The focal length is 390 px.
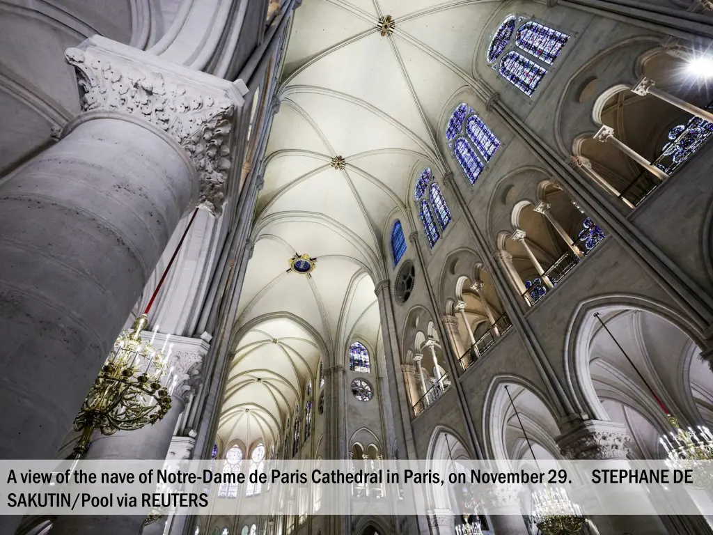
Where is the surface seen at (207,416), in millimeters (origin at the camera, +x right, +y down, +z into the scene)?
(-3596, 3613, 9516)

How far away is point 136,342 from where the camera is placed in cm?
398

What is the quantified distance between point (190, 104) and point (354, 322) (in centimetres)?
1912

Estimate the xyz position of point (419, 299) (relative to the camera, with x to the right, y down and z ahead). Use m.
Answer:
(2.17, 1.09, 13.56)

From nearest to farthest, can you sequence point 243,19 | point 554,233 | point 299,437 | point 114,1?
point 243,19 < point 114,1 < point 554,233 < point 299,437

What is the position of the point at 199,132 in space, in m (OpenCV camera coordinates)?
(-1.07, -0.92, 2.68)

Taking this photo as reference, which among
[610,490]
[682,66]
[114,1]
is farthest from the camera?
[682,66]

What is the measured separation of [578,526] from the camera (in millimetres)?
7133

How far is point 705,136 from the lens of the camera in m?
6.04

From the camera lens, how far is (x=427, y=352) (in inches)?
666

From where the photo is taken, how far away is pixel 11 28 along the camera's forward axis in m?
4.48

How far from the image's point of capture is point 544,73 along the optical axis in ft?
31.3

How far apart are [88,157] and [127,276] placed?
0.71 meters

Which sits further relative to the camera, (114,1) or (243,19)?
(114,1)

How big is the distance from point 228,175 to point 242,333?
1835 centimetres

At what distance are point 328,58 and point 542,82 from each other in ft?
24.3

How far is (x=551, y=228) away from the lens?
12984 millimetres

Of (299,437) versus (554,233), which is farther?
(299,437)

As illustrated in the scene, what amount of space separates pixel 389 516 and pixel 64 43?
1729 centimetres

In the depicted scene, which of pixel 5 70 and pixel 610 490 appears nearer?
pixel 5 70

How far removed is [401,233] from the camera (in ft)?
54.6

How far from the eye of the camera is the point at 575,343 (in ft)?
23.8

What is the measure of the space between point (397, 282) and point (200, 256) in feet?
34.1
